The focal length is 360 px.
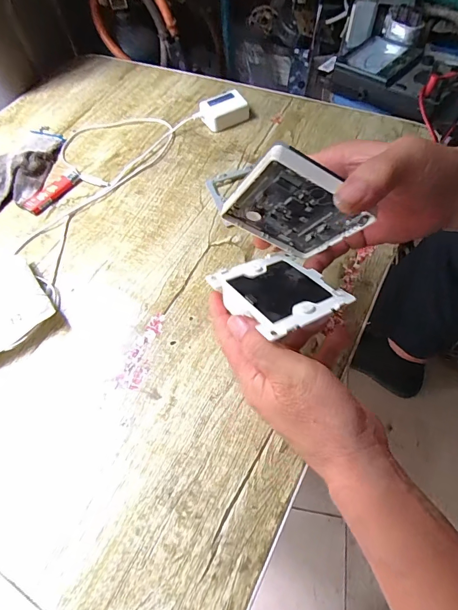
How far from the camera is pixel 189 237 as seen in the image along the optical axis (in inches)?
17.21

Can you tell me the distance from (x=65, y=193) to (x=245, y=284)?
1.128 ft

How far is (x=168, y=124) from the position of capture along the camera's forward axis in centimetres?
55.8

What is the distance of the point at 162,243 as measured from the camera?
437 millimetres

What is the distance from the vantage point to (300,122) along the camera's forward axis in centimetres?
53.4

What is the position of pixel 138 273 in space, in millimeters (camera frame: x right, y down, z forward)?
(-104, -36, 415)

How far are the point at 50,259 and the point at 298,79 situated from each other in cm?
72.3

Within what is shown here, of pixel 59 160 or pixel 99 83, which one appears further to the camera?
pixel 99 83

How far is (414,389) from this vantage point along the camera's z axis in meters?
0.780

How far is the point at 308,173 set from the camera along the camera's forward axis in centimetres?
22.7

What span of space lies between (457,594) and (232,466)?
16.5 centimetres

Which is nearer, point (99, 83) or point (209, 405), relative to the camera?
point (209, 405)

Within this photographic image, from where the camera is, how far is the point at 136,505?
0.296 metres

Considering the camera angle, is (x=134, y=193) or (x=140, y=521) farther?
(x=134, y=193)

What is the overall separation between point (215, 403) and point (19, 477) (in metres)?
0.182

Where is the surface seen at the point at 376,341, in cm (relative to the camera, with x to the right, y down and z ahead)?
(32.4, 8.1, 79.5)

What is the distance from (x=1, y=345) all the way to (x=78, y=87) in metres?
0.512

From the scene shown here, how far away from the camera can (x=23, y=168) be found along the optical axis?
0.501 meters

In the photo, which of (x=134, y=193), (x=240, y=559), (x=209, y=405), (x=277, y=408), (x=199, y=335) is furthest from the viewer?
(x=134, y=193)

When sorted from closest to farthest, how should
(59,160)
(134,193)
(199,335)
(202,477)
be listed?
(202,477), (199,335), (134,193), (59,160)

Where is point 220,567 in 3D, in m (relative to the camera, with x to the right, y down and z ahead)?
(-0.006, 0.196, 0.271)

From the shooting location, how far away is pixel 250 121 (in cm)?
54.7

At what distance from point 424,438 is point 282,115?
680mm
